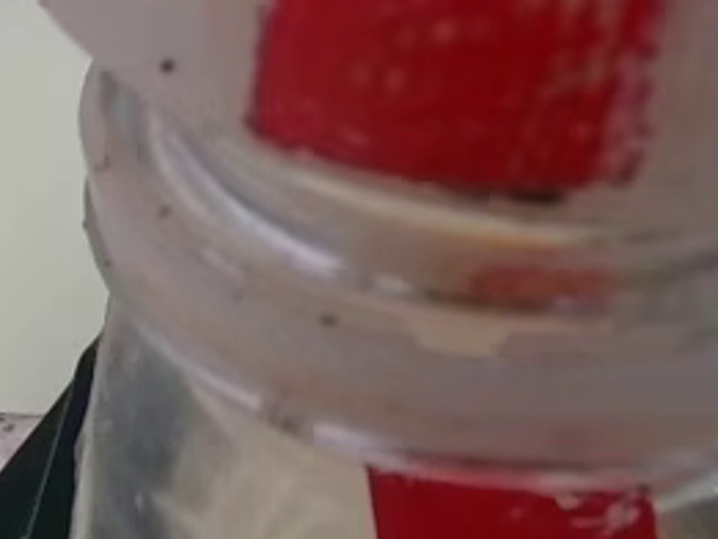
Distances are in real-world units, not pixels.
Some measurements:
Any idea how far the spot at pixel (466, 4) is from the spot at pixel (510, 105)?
1.4 centimeters.
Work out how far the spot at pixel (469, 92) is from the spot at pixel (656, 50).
2.1 centimeters.
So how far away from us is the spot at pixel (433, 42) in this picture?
12.5 centimeters.
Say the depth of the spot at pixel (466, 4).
12.0 centimeters.
